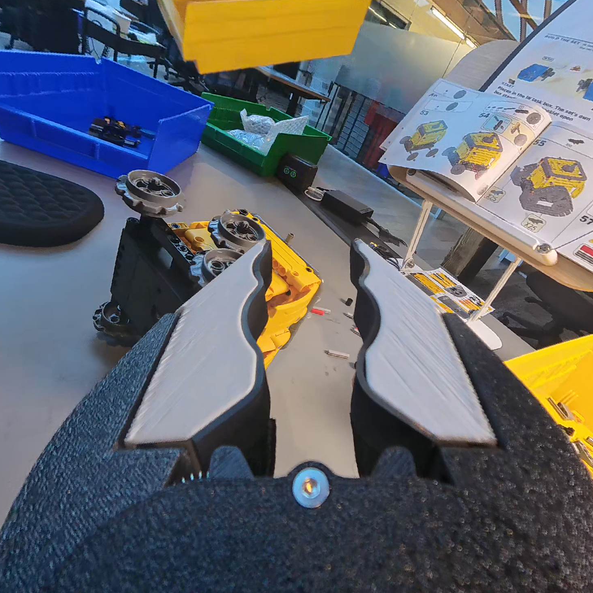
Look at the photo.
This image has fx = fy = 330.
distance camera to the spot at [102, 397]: 7 cm.
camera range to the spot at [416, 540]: 5 cm.
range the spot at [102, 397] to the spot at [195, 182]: 55 cm.
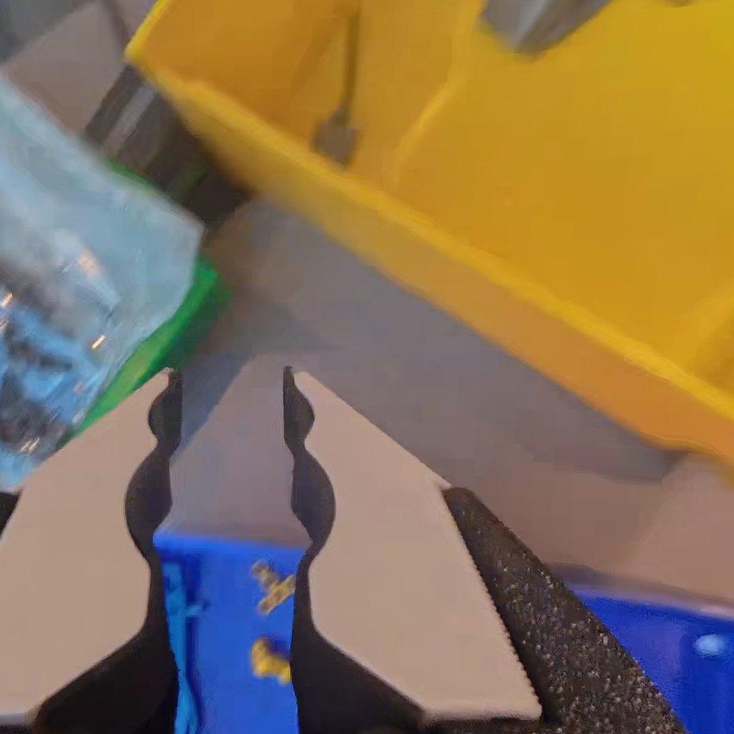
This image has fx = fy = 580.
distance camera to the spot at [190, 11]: 25 cm.
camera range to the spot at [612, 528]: 29 cm.
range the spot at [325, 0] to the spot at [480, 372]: 21 cm.
